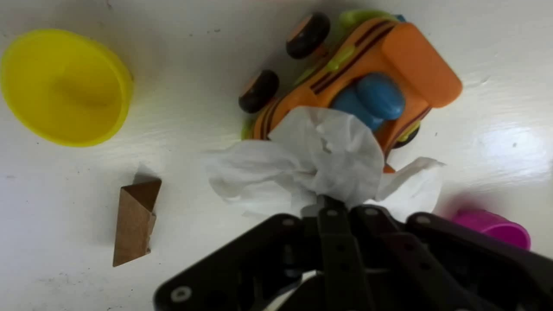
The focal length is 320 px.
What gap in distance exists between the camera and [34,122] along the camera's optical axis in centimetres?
17.3

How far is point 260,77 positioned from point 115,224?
0.156 meters

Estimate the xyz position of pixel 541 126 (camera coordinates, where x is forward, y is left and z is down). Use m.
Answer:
(0.244, -0.202, -0.024)

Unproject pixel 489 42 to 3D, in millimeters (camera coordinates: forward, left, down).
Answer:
(212, -141, -77)

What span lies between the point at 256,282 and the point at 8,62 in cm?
16.0

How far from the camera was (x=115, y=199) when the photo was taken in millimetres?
231

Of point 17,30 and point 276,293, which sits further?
point 17,30

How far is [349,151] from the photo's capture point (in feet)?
0.481

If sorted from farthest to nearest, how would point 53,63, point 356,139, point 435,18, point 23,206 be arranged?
point 23,206 > point 435,18 > point 53,63 > point 356,139

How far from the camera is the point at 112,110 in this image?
0.188 metres

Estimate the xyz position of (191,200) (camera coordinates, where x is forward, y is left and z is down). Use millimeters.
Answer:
(238, 66, 32)

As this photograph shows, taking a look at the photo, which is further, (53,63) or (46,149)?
(46,149)

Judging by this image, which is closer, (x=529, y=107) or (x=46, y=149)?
(x=46, y=149)

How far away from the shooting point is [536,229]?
0.288 m

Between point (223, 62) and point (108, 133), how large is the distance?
0.079 metres

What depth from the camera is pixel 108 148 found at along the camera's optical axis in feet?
0.702

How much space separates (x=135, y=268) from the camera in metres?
0.260

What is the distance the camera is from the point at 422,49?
0.151 metres

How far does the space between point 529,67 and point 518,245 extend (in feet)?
0.444

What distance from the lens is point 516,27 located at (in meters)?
0.210

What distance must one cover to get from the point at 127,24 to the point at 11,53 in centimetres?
5.9

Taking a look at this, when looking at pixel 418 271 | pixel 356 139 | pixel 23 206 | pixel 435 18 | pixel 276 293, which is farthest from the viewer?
pixel 23 206

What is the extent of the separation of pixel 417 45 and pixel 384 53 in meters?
0.015
